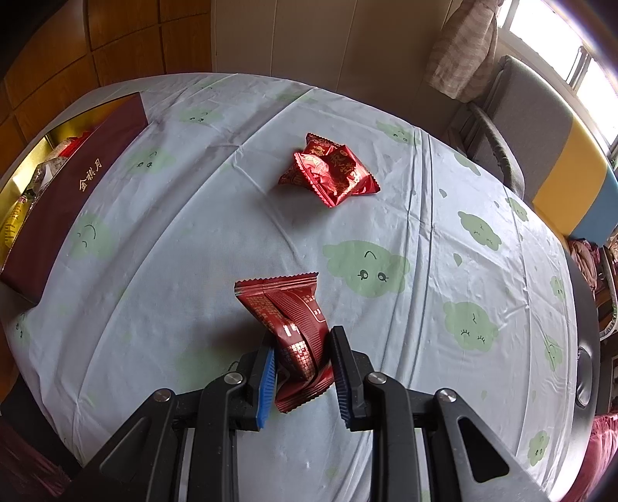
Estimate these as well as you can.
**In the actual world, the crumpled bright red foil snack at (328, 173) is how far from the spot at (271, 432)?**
I'd say 177 millimeters.

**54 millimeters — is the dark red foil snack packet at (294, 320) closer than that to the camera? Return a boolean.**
false

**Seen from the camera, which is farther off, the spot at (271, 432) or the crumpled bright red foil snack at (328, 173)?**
That's the crumpled bright red foil snack at (328, 173).

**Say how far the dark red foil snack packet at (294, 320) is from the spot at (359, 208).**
Somewhere around 120 millimeters.

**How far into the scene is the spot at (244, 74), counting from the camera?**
316 millimeters.

